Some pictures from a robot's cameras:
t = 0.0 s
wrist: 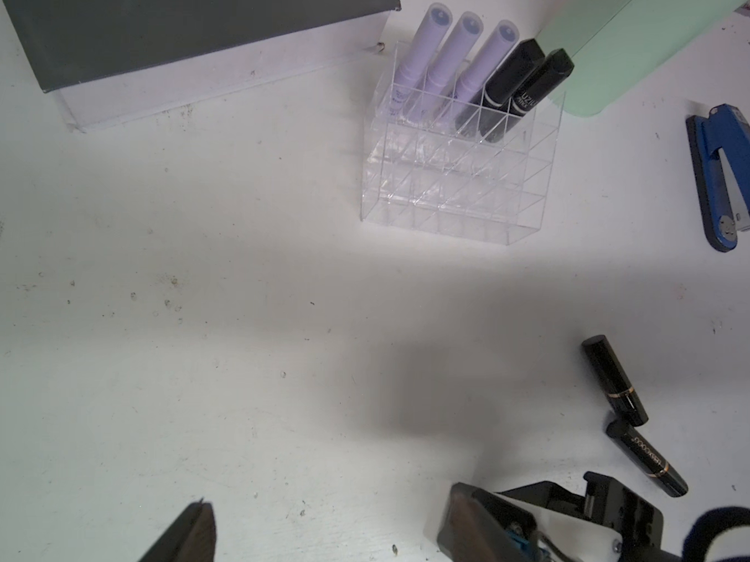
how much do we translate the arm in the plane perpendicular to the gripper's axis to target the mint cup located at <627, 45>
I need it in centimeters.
right: 25.7 and up: 13.4
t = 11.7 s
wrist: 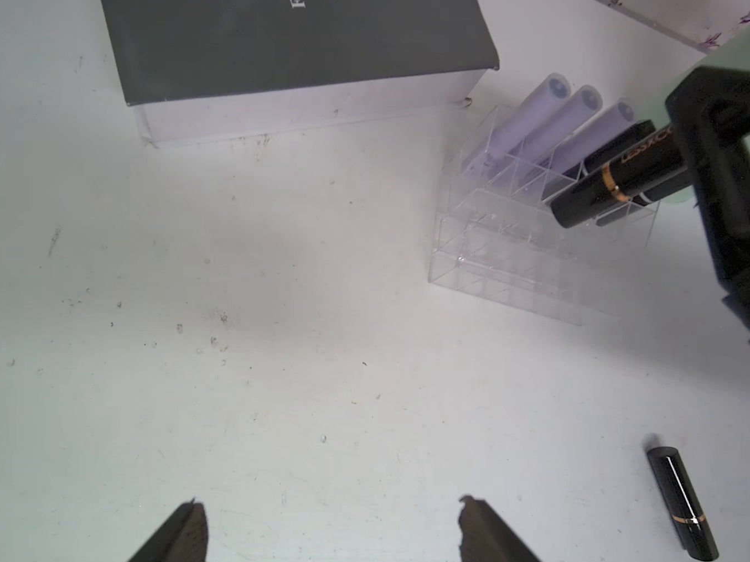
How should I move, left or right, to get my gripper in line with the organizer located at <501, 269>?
right
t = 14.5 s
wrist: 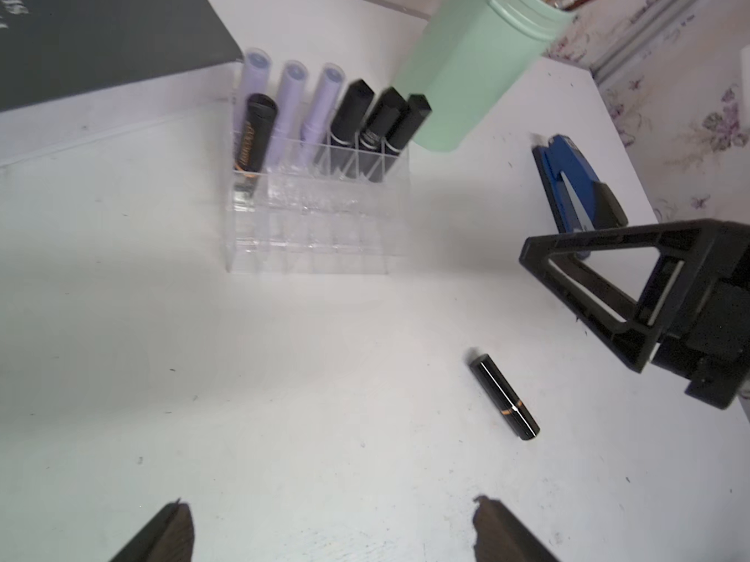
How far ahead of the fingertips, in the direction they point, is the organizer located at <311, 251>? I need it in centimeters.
24.3
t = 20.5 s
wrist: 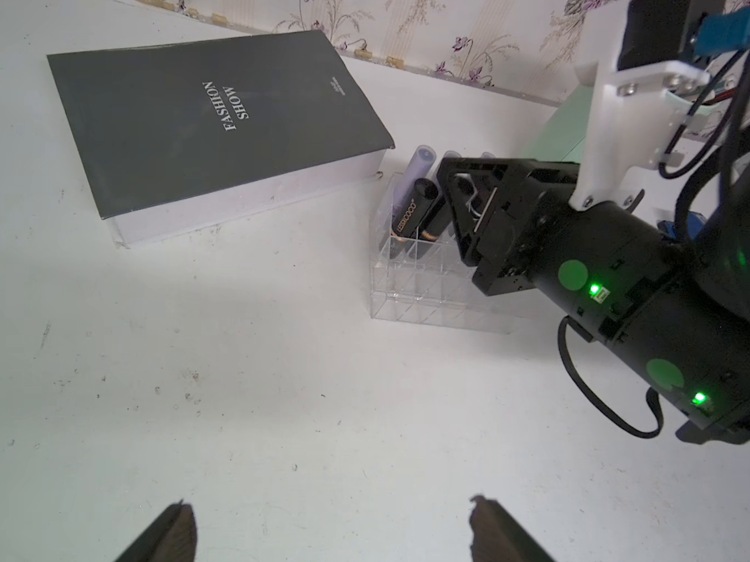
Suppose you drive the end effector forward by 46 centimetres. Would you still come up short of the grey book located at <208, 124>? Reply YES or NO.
NO.
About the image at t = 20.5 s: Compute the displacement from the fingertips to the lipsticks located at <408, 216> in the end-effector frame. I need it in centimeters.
right: 5.8, up: 1.6 and forward: 23.1
